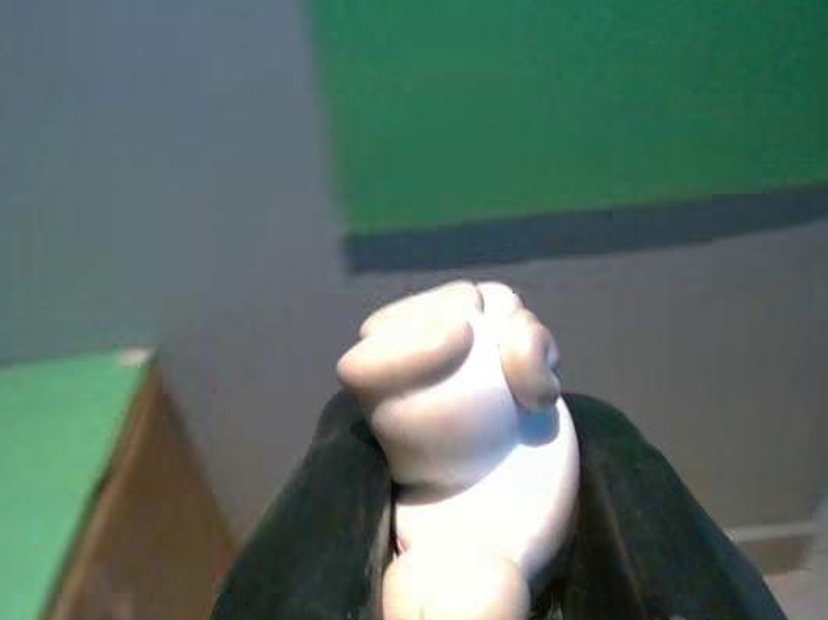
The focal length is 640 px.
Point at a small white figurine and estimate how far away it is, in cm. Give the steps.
Pixel: (449, 372)
Edge pixels: (398, 490), (578, 459)
Span in the image = sqrt((578 - 398)^2 + (490 - 459)^2) = 183 px
Physical span: about 2.2 cm
Depth = focal length * physical span / span in the image = 640 * 2.2 / 183 = 7.7 cm
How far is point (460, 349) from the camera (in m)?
0.071
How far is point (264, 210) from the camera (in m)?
0.497
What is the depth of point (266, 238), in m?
0.514
